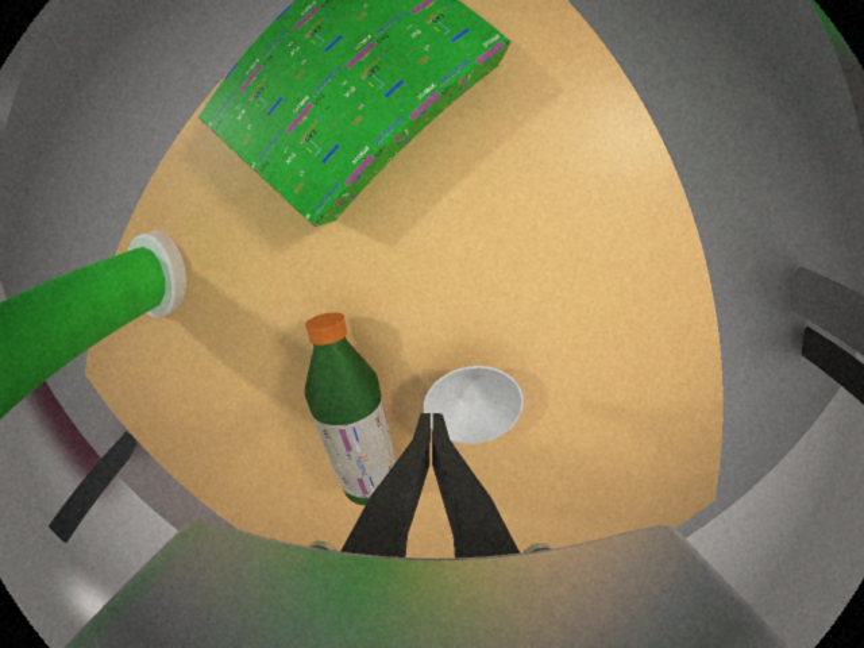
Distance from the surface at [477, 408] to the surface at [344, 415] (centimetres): 12.3cm
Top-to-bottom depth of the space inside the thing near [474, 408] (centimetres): 2.8cm
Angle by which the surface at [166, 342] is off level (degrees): 0 degrees
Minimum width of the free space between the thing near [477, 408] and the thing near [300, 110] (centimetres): 14.2cm
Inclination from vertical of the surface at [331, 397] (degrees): 63 degrees
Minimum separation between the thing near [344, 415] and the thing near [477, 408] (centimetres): 3.4cm
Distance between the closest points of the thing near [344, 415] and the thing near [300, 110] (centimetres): 6.8cm
